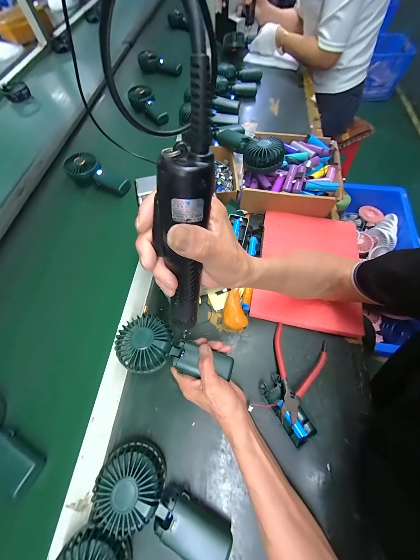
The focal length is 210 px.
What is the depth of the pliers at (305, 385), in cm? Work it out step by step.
Opposite edges: (282, 324), (282, 417)
Real size parallel to the image plane ≈ 15.3 cm
Apparent size = 417 − 324 = 93 px
Distance = focal length × real size / apparent size = 210 × 15.3 / 93 = 34.5 cm
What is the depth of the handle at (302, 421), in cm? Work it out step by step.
Opposite edges: (261, 379), (304, 444)
Real size parallel to the image plane ≈ 11.9 cm
Apparent size = √((304 − 261)² + (444 − 379)²) = 78 px
Distance = focal length × real size / apparent size = 210 × 11.9 / 78 = 32.0 cm
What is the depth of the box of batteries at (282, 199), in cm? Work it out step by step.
Opposite edges: (242, 191), (343, 191)
Real size parallel to the image plane ≈ 24.0 cm
Apparent size = 343 − 242 = 101 px
Distance = focal length × real size / apparent size = 210 × 24.0 / 101 = 49.9 cm
